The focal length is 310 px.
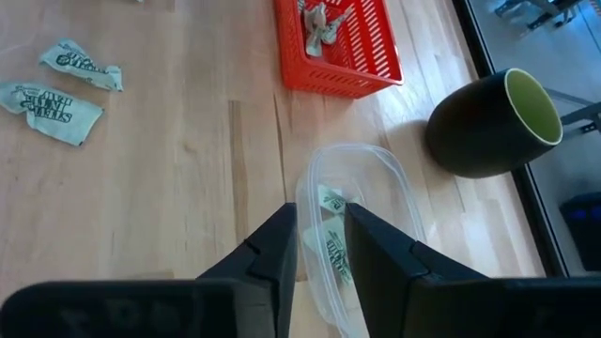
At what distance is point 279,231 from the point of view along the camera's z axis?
0.270 ft

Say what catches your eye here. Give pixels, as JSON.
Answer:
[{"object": "clear plastic container", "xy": [377, 186]}]

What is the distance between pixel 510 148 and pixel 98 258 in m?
0.34

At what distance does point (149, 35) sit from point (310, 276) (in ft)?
0.77

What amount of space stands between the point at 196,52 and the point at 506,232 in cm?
41.0

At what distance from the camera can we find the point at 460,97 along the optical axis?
317mm

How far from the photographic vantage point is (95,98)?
214 mm

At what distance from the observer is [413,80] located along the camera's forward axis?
39.6cm

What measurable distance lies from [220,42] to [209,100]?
0.205 ft

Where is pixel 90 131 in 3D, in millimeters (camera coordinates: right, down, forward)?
(-140, -24, 205)

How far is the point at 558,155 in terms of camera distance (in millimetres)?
2372

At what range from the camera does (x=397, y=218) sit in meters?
0.31

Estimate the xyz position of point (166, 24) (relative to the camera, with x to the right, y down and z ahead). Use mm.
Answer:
(-112, -121, 258)

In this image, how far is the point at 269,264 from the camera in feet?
0.21

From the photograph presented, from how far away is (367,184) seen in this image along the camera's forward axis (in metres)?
0.30

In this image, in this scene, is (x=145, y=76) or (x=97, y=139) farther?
(x=145, y=76)

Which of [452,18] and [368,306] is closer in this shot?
[368,306]

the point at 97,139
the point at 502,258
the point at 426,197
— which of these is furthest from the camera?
the point at 502,258
